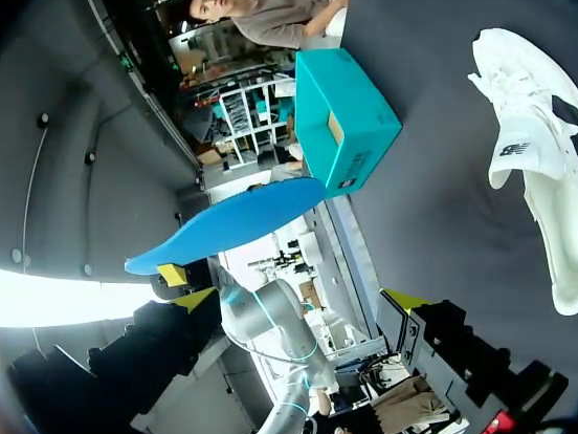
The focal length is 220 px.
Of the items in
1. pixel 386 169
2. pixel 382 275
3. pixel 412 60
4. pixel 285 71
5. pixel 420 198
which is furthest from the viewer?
pixel 285 71

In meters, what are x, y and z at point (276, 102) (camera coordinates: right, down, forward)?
(-0.240, -2.087, 3.634)

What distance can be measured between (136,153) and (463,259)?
4520 millimetres

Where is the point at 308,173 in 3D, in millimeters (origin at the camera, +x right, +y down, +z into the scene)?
(134, -303, 1514)

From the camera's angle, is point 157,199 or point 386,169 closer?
point 386,169

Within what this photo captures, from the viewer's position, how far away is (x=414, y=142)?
36.9 cm

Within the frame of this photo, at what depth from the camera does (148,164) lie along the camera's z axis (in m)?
3.71

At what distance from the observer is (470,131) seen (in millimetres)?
222

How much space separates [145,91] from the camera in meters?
2.55

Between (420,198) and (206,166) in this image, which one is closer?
(420,198)

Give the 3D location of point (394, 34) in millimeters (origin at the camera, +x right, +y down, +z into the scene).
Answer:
(194, -346, 272)

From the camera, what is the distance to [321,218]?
58.89 inches

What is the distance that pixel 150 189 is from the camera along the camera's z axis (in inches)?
149.79

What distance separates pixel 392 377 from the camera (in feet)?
8.98

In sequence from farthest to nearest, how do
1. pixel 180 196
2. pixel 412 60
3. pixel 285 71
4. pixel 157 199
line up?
1. pixel 180 196
2. pixel 157 199
3. pixel 285 71
4. pixel 412 60

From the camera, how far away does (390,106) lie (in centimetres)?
39.8

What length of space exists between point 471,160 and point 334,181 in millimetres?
379

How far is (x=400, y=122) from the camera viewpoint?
0.39 metres

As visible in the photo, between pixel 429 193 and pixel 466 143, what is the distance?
14.8 centimetres

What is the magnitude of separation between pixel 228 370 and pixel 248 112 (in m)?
5.41

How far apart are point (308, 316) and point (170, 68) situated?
20.197 ft

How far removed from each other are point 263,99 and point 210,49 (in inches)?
95.76

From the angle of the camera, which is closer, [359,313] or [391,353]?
[359,313]
